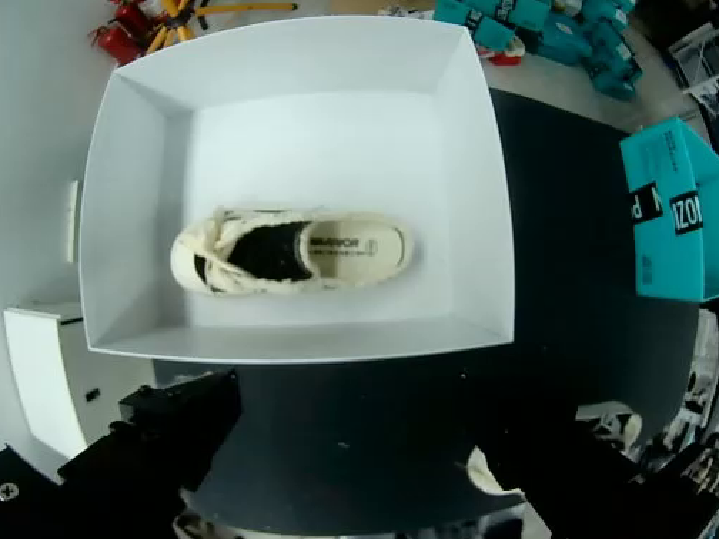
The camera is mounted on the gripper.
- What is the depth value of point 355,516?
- 34.7 centimeters, roughly.
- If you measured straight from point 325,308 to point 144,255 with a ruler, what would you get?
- Best guess: 23.6 centimeters.
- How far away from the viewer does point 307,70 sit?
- That's 28.7 centimeters.
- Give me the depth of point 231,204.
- Its depth is about 33.6 centimeters.
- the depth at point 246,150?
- Roughly 33.6 centimeters.
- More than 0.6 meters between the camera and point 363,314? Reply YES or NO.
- NO.
